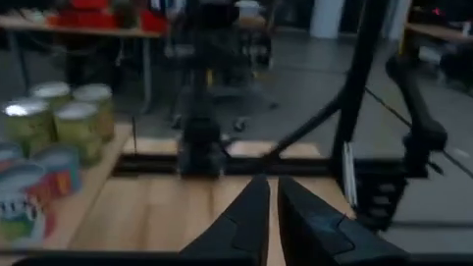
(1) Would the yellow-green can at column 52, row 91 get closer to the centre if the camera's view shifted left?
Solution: Yes.
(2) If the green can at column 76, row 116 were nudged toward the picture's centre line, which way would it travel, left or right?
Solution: Right.
